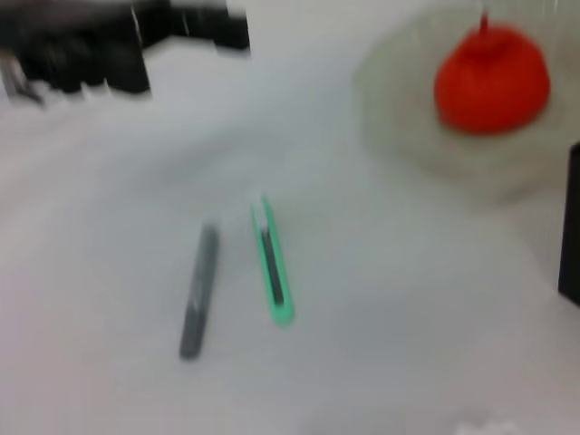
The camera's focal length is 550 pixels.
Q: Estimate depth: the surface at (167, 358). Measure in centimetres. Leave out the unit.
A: 36.6
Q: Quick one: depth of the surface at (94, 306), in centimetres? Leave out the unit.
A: 42.1
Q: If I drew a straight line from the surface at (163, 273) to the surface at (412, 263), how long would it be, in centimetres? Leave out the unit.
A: 19.1
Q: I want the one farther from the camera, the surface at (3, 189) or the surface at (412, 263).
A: surface at (3, 189)
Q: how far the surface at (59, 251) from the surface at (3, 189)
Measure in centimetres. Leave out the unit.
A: 16.3
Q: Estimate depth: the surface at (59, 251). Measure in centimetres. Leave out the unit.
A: 48.5
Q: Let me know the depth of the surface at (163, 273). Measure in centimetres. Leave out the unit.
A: 42.7
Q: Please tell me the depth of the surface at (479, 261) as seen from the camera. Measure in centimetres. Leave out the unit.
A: 35.3
